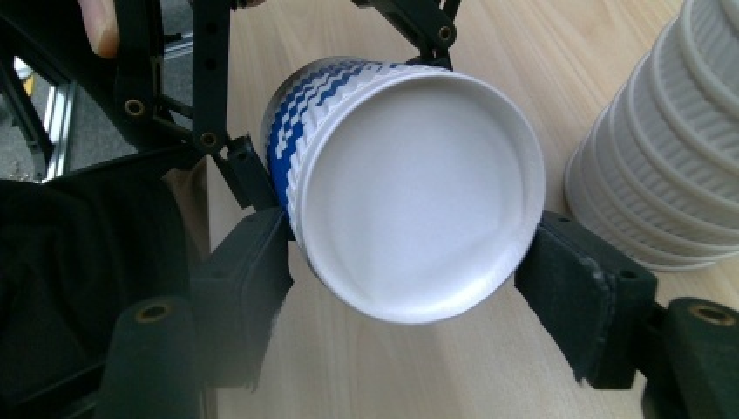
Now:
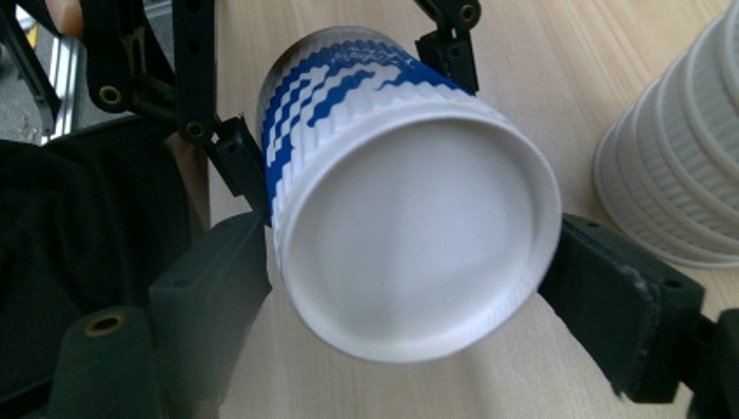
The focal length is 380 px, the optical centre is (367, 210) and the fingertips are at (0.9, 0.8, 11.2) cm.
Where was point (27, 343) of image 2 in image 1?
[25, 374]
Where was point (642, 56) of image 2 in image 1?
[599, 86]
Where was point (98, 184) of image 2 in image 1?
[98, 217]
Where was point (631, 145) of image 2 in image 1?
[593, 161]
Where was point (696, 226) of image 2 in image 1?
[654, 229]
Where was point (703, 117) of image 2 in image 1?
[644, 133]
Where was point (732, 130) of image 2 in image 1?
[668, 141]
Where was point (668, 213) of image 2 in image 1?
[629, 220]
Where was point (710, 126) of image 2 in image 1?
[651, 139]
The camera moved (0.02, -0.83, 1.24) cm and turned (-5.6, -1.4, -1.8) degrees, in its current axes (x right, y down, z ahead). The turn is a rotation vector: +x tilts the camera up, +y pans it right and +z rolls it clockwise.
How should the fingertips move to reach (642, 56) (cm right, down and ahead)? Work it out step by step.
Same point in image 1: (599, 86)
Lens distortion: small
Corrected for the turn = (599, 86) rotated by (5.6, 1.4, 1.8) degrees = (626, 49)
Disparity in x = 626 - 642 = -16 px
Pixels from centre = 626 - 367 = 259 px
Depth = (focal length × move right - pixels from centre × move ahead) / disparity = (380 × 0.02 - 259 × 1.24) / (-16) = (7.6 - 321.16) / (-16) = -313.56 / (-16) = 19.6 cm
Right of the camera = (x - centre x) × depth / focal length = (642 - 367) × 19.6 / 380 = 14.2 cm
Down from the camera = (y - centre y) × depth / focal length = (56 - 210) × 19.6 / 380 = -7.9 cm
Offset = (right, down, depth) - fingertips = (14.2, -7.9, 19.6) - (0.9, 0.8, 11.2) = (13.3, -8.7, 8.4) cm
Between the fingers? no
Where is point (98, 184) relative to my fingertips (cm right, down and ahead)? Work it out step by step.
Same point in image 1: (98, 217)
Lens distortion: small
Corrected for the turn = (98, 217) rotated by (5.6, 1.4, 1.8) degrees = (111, 172)
Disparity in x = 111 - 98 = 13 px
Pixels from centre = 111 - 367 = -256 px
Depth = (focal length × move right - pixels from centre × move ahead) / disparity = (380 × 0.02 - (-256) × 1.24) / 13 = (7.6 - (-317.44)) / 13 = 325.04 / 13 = 25.0 cm
Right of the camera ≈ -18.0 cm
Down from the camera ≈ -1.7 cm
Offset = (right, down, depth) - fingertips = (-18.0, -1.7, 25.0) - (0.9, 0.8, 11.2) = (-18.9, -2.5, 13.8) cm
Between the fingers? no
